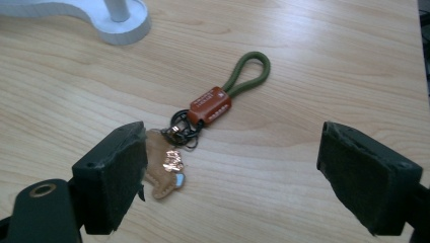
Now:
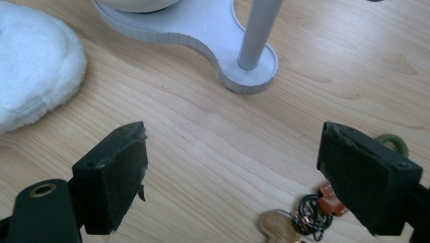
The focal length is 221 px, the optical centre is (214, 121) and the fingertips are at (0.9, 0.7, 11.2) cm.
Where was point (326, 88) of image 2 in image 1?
[199, 29]
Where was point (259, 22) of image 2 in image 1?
out of view
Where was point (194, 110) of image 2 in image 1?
[73, 65]
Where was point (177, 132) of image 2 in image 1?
[57, 84]
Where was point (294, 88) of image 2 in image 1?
[170, 33]
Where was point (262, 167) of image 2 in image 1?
[139, 99]
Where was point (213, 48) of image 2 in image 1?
[87, 9]
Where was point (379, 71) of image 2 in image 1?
[247, 9]
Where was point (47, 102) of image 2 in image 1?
out of view
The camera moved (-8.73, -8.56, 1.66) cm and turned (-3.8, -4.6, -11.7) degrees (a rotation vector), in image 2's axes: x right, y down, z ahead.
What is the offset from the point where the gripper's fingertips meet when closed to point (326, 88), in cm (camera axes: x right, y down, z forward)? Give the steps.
In image 1: (199, 29)
Lens distortion: small
With the camera's turn undone = (199, 29) rotated by (3.8, 4.6, 11.7) degrees = (238, 12)
Shift in x = 238 − 326 = -88 px
Pixels from centre = 238 − 214 = 24 px
Depth = (focal length × move right − pixels from centre × move ahead) / shift = (221 × (-8.73) − 24 × 1.66) / (-88) = (-1929.33 − 39.84) / (-88) = -1969.17 / (-88) = 22.4 cm
Right of the camera = (x − centre x) × depth / focal length = (326 − 214) × 22.4 / 221 = 11.4 cm
Down from the camera = (y − centre y) × depth / focal length = (88 − 121) × 22.4 / 221 = -3.3 cm
From the fingertips = (right, down, depth) − fingertips = (11.4, -3.3, 22.4) − (0.9, 0.7, 11.2) = (10.5, -4.0, 11.2) cm
Between the fingers? no
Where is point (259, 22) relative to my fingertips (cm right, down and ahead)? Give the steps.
In image 1: out of view, so can't triangulate
Estimated depth ≈ 15.9 cm
Right of the camera = (x − centre x) × depth / focal length = (259 − 214) × 15.9 / 221 = 3.2 cm
Down from the camera = (y − centre y) × depth / focal length = (22 − 121) × 15.9 / 221 = -7.1 cm
From the fingertips = (right, down, depth) − fingertips = (3.2, -7.1, 15.9) − (0.9, 0.7, 11.2) = (2.3, -7.8, 4.7) cm
Between the fingers? no
